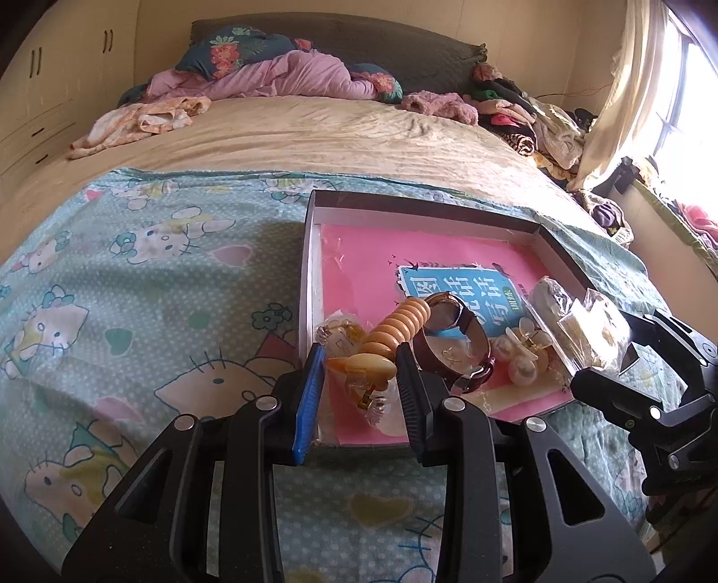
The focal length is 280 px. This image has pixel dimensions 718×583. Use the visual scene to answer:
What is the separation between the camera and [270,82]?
1.009 metres

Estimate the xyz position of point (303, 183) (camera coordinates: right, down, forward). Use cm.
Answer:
(-7.1, -13.4, 33.8)

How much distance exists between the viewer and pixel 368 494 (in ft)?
0.349

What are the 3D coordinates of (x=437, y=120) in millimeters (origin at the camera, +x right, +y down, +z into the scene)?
(360, -754, 1065)

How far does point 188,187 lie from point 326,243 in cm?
22.1

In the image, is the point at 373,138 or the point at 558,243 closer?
the point at 558,243

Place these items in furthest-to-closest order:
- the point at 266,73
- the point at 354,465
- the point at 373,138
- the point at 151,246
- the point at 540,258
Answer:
the point at 266,73
the point at 373,138
the point at 540,258
the point at 151,246
the point at 354,465

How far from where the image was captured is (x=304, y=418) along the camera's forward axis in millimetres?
75

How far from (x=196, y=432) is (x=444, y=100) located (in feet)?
5.328

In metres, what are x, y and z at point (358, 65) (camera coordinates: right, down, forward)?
(-0.001, -1.164, 1.117)

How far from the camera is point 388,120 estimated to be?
811 millimetres

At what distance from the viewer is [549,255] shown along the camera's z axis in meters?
0.297

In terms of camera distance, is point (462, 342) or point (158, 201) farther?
point (158, 201)

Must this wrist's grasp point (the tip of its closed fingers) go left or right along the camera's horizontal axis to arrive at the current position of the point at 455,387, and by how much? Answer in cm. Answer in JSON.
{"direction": "right", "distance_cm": 5.4}

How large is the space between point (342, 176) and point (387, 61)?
169.8cm

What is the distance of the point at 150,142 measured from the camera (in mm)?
462

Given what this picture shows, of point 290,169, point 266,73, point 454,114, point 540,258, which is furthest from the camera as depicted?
point 454,114

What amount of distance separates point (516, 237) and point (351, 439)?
0.317 metres

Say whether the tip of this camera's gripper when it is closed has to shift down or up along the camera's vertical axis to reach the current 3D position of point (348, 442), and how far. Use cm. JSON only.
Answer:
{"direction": "down", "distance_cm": 4.8}

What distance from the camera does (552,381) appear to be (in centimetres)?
17.3

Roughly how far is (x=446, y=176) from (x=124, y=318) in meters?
0.522

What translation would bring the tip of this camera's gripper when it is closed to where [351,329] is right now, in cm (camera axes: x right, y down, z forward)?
(-0.3, -1.2, 1.5)

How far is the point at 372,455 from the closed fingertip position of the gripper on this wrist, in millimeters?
50

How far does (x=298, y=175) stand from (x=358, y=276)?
0.682 ft

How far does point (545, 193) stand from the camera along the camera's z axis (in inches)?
23.87

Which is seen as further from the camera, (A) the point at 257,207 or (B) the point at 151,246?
(A) the point at 257,207

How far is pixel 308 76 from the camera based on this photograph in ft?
3.340
